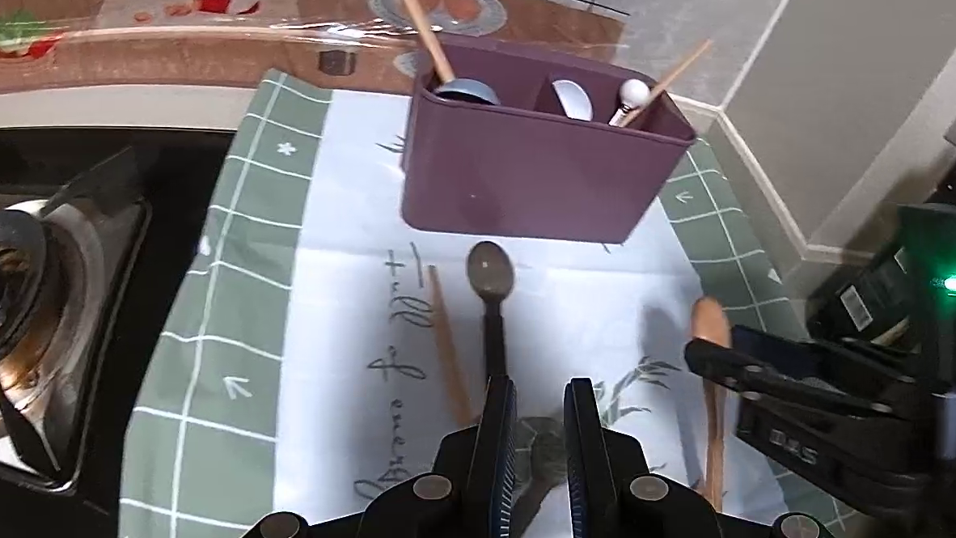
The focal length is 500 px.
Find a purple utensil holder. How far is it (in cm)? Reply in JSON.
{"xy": [514, 169], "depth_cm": 30.5}
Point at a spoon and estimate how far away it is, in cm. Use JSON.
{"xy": [492, 278], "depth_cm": 32.4}
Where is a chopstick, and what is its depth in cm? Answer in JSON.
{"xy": [446, 352], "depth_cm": 28.0}
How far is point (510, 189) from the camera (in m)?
0.318
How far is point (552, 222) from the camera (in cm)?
35.2
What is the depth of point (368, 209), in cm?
32.6
